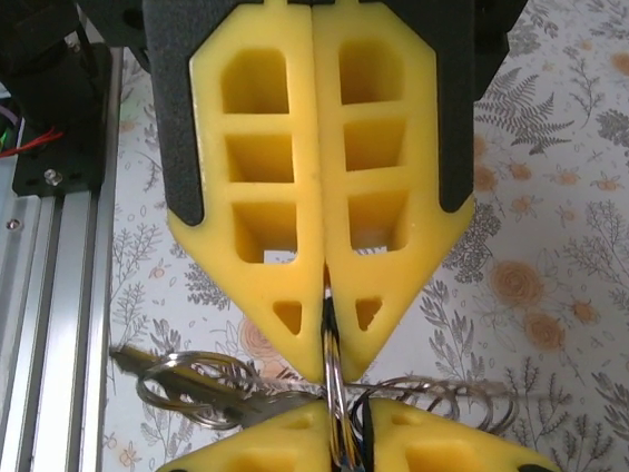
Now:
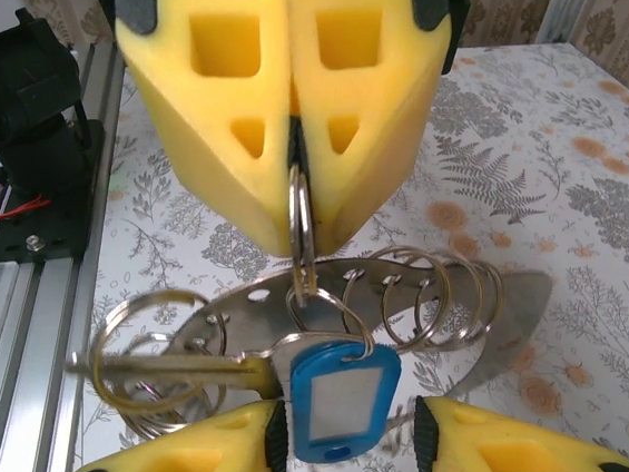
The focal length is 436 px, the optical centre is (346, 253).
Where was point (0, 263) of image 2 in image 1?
[23, 197]
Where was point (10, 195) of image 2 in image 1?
[24, 127]
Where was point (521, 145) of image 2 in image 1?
[553, 64]
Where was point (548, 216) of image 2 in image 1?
[574, 145]
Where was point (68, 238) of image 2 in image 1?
[84, 172]
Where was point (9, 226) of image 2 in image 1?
[27, 160]
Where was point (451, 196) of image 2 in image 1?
hidden
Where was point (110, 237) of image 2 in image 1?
[125, 170]
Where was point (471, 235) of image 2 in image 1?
[489, 166]
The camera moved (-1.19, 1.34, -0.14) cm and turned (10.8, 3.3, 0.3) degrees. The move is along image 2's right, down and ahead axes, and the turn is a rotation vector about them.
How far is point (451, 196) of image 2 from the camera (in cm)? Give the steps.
Match in image 1: hidden, so can't triangulate
Estimated depth: about 45.1 cm
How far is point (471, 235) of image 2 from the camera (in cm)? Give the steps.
Match in image 1: (489, 166)
Lens distortion: small
Without the rotation = (489, 166) rotated by (-10.8, -3.3, -0.3) degrees = (459, 249)
Disparity in y = 249 - 235 = 14 px
Pixels from centre = 249 - 253 = -4 px
Depth = (focal length * move down - pixels from centre * move ahead) / disparity = (436 * 1.34 - (-4) * (-0.14)) / 14 = (584.24 - 0.56) / 14 = 583.68 / 14 = 41.7 cm
